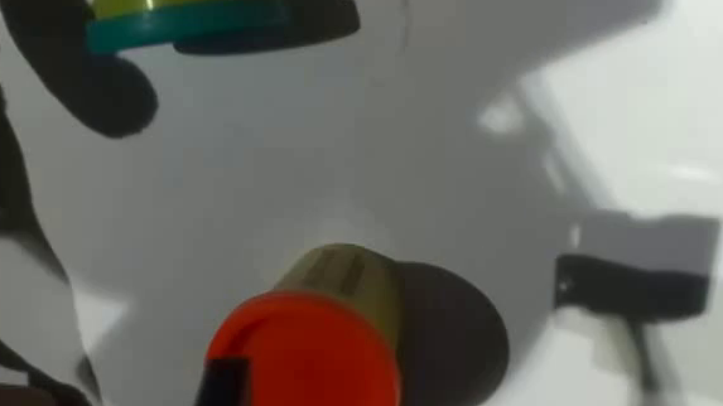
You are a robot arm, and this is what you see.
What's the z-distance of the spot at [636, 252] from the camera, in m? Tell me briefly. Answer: Depth: 0.261 metres.
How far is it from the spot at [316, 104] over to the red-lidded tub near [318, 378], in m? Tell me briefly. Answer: Roughly 0.079 metres in a straight line.
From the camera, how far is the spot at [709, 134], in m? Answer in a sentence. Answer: The camera is 0.247 metres from the spot at [709, 134].
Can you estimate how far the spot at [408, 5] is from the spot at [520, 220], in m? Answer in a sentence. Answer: It comes to 0.067 metres.
